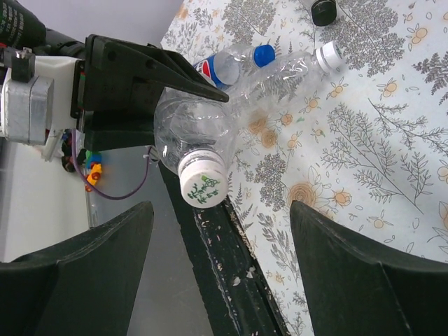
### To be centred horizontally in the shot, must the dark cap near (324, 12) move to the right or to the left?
left

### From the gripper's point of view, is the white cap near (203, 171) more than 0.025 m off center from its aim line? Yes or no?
no

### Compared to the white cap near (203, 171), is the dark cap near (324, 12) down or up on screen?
up

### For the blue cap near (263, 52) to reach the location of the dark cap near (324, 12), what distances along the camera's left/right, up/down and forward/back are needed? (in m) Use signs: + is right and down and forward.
+0.069, -0.029, -0.053

